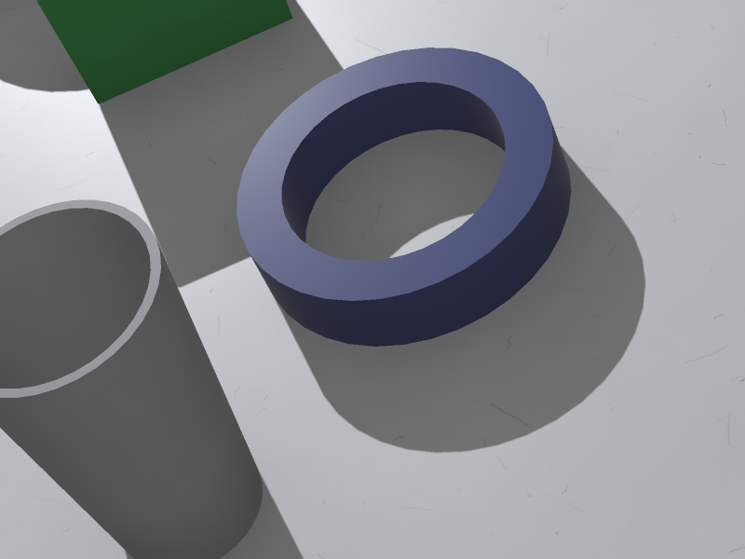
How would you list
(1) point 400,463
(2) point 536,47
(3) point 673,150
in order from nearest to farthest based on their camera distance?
(1) point 400,463
(3) point 673,150
(2) point 536,47

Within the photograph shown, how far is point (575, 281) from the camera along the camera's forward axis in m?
0.657

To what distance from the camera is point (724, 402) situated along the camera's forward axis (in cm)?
61.1

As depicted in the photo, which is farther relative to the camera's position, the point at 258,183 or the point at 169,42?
the point at 169,42

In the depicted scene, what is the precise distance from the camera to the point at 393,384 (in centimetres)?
65.4

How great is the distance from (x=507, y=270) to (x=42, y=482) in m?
0.165

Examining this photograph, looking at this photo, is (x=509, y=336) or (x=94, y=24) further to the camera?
(x=94, y=24)

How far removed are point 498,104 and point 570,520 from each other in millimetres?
150

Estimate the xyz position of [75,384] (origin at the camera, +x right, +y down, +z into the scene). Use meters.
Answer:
(-0.078, 0.027, 0.548)

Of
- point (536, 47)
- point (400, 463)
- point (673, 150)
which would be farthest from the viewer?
point (536, 47)

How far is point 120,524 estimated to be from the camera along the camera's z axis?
0.611 m

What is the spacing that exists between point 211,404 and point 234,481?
0.032m

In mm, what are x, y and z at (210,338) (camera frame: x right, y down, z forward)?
(-53, 19, 690)

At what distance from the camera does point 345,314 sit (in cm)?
65.6

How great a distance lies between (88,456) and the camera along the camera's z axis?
22.64 inches

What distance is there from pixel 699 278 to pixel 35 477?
221 mm

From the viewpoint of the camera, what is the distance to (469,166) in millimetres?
702

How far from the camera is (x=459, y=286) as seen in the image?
2.121ft

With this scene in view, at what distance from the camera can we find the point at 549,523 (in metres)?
0.604

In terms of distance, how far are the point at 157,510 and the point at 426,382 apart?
0.322 feet

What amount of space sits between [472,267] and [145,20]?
7.28 inches

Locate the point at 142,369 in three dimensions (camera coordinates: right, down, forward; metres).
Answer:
(-0.061, 0.024, 0.561)
